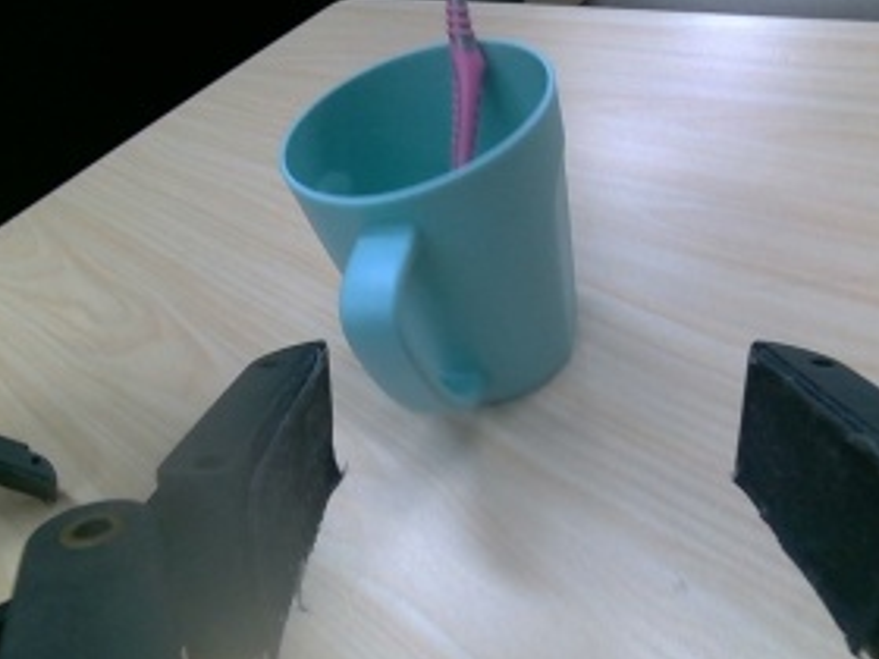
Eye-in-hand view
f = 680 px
### In a NumPy image array indexed as img[row, col] with row 0 at the top, is the row index of the toothbrush at (466, 51) smaller than that of the teal mug at (441, 236)? Return JSON.
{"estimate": "yes"}

### Ranked by vertical place in the image, with rank 1 nearest the top edge, which of the teal mug at (441, 236) or the toothbrush at (466, 51) has the lower-numbered rank? Return JSON.
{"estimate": "the toothbrush"}

